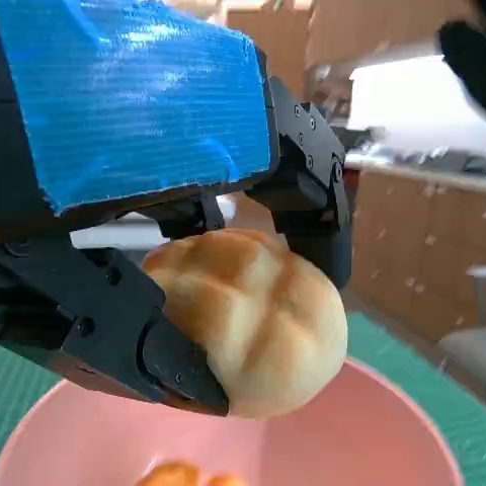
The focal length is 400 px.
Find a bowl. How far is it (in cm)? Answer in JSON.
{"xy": [352, 440], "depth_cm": 23.6}
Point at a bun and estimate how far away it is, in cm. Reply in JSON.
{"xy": [256, 319], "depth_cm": 12.2}
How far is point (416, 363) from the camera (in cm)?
45.4
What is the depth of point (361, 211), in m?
2.451
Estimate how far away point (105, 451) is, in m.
0.211
